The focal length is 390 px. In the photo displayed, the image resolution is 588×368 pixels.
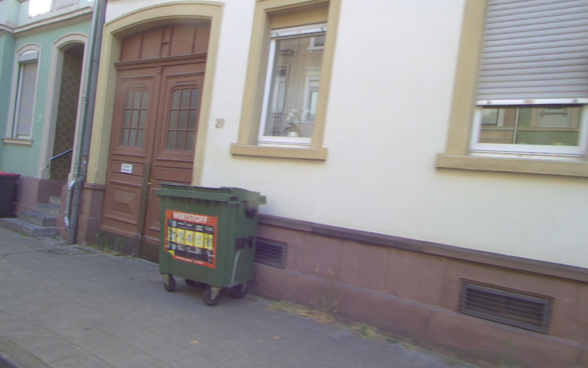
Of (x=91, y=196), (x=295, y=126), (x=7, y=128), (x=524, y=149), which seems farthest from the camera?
(x=7, y=128)

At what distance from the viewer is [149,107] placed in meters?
7.02

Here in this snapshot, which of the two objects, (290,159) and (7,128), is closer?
(290,159)

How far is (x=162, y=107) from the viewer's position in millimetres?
6793

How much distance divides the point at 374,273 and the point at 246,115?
275 cm

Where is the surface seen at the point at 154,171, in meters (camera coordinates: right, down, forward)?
(-2.40, -0.20, 6.75)

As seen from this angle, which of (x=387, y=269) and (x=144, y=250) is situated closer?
(x=387, y=269)

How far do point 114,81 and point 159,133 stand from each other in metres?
1.69

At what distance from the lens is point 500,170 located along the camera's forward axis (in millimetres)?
3648

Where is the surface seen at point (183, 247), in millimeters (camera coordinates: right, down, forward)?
(-1336, 748, 4673)

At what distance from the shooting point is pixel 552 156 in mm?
3682

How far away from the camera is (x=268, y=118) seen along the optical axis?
18.9 feet

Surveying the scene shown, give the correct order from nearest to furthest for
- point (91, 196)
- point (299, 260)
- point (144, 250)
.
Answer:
point (299, 260) < point (144, 250) < point (91, 196)

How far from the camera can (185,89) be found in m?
6.56

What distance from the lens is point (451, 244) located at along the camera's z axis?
390cm

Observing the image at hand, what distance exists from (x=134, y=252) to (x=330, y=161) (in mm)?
4157

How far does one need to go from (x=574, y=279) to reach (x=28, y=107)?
11.1 m

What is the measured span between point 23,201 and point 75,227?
8.38ft

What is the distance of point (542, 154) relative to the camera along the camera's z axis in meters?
3.73

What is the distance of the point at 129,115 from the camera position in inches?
310

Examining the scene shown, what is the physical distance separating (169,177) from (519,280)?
5272 mm

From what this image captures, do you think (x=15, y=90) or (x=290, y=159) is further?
(x=15, y=90)

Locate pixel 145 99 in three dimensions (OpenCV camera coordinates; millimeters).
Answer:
(-3038, -1650, 8117)
